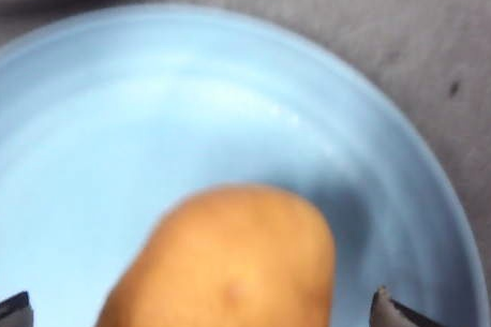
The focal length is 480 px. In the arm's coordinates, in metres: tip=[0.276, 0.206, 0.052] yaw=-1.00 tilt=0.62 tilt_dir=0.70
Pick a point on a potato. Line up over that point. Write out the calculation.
Potato: at (217, 322)
Where the gripper would land: (203, 305)
Offset right in the image ≈ 0.005 m
Offset up in the image ≈ -0.005 m
Image right, in the arm's axes = (cos(yaw), sin(yaw)) = (cos(-1.00), sin(-1.00)) = (0.540, -0.841)
Image up, in the arm's axes = (-sin(yaw), cos(yaw)) = (0.841, 0.540)
Move = offset right * image right + offset up * image up = 0.005 * (0.540, -0.841) + (-0.005) * (0.841, 0.540) = (-0.002, -0.007) m
Goal = tip + move = (0.276, 0.206) + (-0.002, -0.007) = (0.274, 0.199) m
Distance to move = sqrt((-0.002)^2 + (-0.007)^2) = 0.007 m
Lined up before moving (within 0.02 m)? 0.007 < 0.02, so yes
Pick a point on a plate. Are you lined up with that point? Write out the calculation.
Plate: at (68, 149)
Where the gripper would land: (203, 305)
Offset right in the image ≈ -0.053 m
Offset up in the image ≈ 0.058 m
Image right, in the arm's axes = (cos(yaw), sin(yaw)) = (cos(-1.00), sin(-1.00)) = (0.540, -0.841)
Image up, in the arm's axes = (-sin(yaw), cos(yaw)) = (0.841, 0.540)
Move = offset right * image right + offset up * image up = -0.053 * (0.540, -0.841) + 0.058 * (0.841, 0.540) = (0.020, 0.076) m
Goal = tip + move = (0.276, 0.206) + (0.020, 0.076) = (0.296, 0.282) m
Distance to move = sqrt(0.020^2 + 0.076^2) = 0.079 m
Lined up (within 0.02 m)? 0.079 >= 0.02, so no
